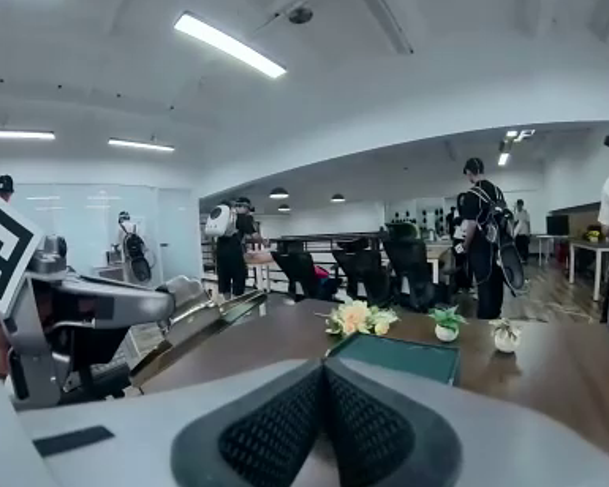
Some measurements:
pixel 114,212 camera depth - 425.7 centimetres.
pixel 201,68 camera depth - 296.6 centimetres.
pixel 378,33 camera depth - 229.7 centimetres.
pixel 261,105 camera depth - 402.6 centimetres.
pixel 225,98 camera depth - 385.1 centimetres.
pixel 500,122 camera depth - 187.0 centimetres.
